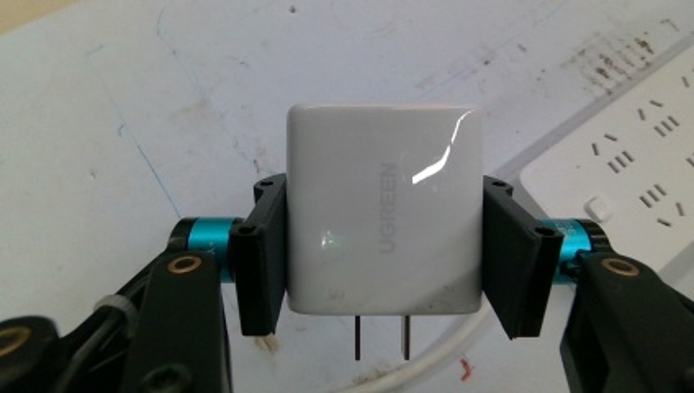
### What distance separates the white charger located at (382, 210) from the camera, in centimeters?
9.0 centimeters

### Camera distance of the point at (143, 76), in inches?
9.7 inches

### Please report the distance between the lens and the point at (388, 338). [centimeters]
20.3 centimeters

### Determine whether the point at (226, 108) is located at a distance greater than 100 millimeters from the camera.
yes

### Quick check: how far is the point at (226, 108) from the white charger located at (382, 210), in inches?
7.4 inches

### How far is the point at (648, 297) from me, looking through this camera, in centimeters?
6.3 centimeters

